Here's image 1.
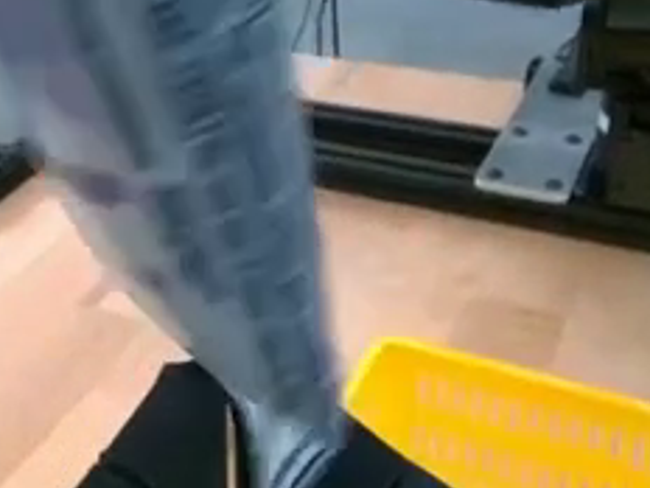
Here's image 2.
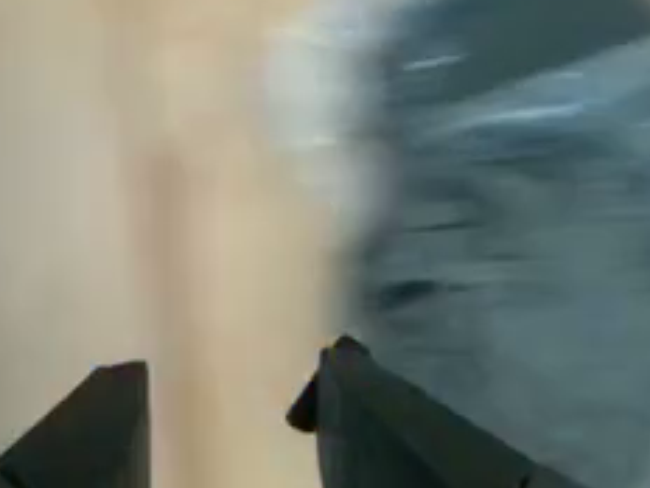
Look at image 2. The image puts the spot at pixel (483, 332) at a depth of 21 cm.
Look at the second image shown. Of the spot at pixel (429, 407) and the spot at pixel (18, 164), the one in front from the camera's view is the spot at pixel (429, 407).
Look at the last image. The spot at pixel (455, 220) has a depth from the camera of 22 cm.
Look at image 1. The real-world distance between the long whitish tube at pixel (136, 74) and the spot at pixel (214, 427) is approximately 4 cm.
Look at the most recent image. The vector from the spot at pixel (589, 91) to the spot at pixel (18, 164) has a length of 13 cm.
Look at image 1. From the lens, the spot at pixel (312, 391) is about 8 cm away.
